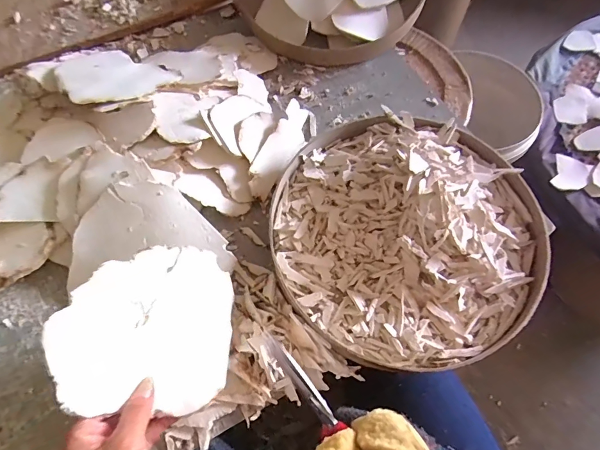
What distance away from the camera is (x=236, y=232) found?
470 mm

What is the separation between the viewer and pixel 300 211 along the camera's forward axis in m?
0.460

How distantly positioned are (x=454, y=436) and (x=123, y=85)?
1.793ft

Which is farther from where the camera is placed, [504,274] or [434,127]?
[434,127]

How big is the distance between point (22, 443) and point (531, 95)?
3.170 feet

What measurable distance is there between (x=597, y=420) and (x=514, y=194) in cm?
73.8

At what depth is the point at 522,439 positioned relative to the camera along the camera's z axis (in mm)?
812

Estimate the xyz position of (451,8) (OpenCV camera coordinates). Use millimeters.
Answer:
(491, -700, 1200)

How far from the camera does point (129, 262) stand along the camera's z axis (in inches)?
13.71

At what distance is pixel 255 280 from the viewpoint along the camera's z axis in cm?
43.7

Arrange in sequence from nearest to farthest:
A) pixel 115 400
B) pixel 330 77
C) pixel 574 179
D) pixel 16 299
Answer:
pixel 115 400, pixel 16 299, pixel 330 77, pixel 574 179

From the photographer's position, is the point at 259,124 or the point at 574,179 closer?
the point at 259,124

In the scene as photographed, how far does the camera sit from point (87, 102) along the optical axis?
1.422 feet

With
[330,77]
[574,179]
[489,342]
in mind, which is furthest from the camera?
[574,179]

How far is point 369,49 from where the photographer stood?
57.1 centimetres

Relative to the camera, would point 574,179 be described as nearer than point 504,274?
No

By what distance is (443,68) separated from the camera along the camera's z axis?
590mm

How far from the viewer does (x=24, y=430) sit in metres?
0.379

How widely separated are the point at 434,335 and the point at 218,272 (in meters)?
0.233

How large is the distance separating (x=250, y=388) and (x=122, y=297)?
0.150m

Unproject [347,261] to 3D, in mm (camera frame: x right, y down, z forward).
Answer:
(55, 41, 433)

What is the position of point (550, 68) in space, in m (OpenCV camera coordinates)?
(0.595, -0.371, 0.872)

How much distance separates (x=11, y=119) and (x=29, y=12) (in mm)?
255
